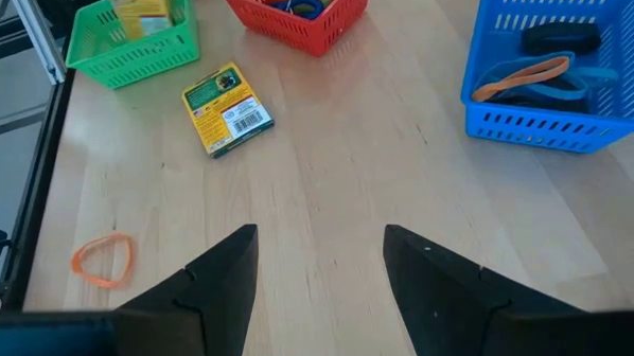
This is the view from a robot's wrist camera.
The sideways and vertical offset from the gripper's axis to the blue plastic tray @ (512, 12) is 19.1 cm to the right and 9.1 cm up.
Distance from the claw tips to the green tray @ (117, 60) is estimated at 39.2 cm.
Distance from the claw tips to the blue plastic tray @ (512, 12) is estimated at 33.1 cm.
